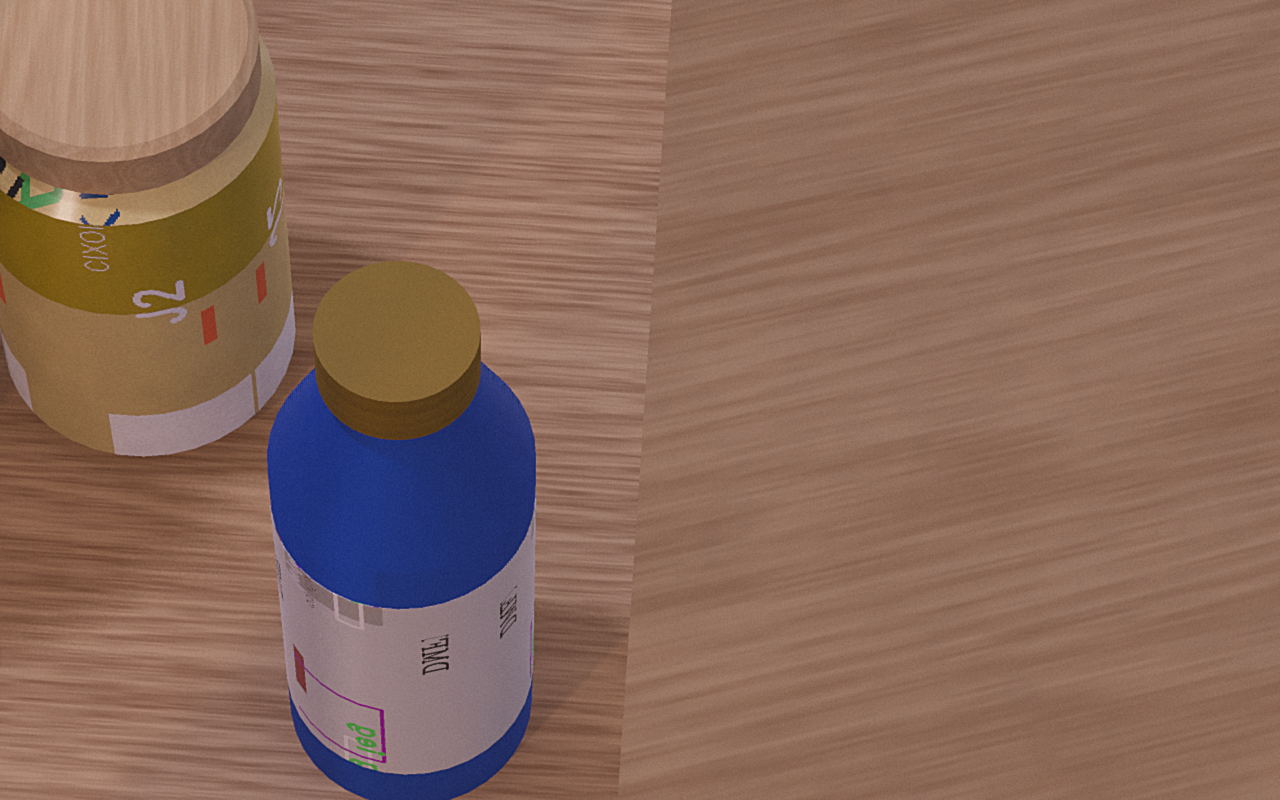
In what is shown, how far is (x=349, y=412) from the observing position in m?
0.697

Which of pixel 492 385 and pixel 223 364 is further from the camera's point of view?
pixel 223 364

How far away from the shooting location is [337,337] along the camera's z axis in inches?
27.42

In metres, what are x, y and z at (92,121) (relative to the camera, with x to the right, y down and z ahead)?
(-0.105, -0.054, 0.754)

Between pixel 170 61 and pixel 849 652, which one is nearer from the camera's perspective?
pixel 170 61

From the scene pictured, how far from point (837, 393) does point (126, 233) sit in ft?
3.222

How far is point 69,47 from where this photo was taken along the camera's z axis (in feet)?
2.503

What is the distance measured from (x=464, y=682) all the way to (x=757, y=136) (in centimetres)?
105.7

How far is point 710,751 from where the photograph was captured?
5.371ft

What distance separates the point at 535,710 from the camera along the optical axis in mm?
818

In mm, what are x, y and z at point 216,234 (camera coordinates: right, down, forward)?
(-85, -33, 781)

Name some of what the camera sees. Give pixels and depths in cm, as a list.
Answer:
- bottle (404,542): 71.7 cm

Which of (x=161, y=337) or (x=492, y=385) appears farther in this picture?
(x=161, y=337)

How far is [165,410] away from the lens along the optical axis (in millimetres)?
825

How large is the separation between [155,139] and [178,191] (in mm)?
17

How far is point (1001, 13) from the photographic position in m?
1.845

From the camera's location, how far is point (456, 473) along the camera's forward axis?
2.338 ft

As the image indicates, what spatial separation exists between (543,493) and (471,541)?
124mm
